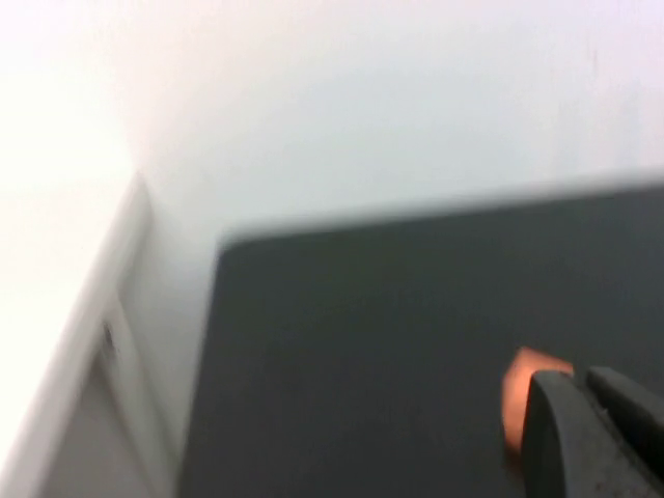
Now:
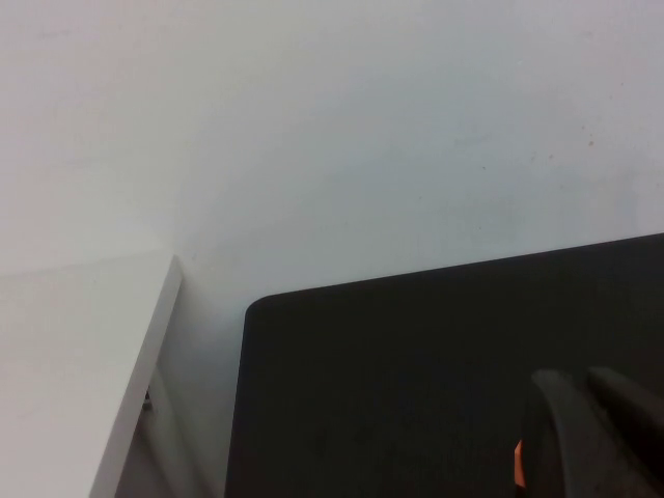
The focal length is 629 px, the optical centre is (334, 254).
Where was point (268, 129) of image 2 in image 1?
[249, 40]
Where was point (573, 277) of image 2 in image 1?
[568, 220]
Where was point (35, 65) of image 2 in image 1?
out of view
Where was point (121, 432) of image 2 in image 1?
[72, 352]
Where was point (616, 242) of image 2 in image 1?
[615, 188]
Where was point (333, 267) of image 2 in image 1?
[314, 202]
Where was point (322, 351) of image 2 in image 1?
[298, 285]
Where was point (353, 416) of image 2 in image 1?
[328, 350]
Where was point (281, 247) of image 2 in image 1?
[259, 177]
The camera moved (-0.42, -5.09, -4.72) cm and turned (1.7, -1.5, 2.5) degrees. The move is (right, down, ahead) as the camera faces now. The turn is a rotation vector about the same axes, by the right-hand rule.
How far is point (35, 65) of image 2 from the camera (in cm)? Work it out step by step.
In image 1: out of view, so can't triangulate
Depth by eye ≈ 61.6 cm
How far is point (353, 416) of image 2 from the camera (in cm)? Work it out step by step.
In image 1: (328, 350)
Lens distortion: small
With the camera's turn undone = (328, 350) rotated by (-1.7, 1.5, -2.5) degrees = (349, 369)
Parallax in y = 369 - 416 = -47 px
Pixels from centre = 369 - 254 = 115 px
Depth = (focal length · move down - pixels from centre · move ahead) / parallax = (629 · (-5.09) - 115 · (-4.72)) / (-47) = (-3201.61 - (-542.8)) / (-47) = -2658.81 / (-47) = 56.6 cm
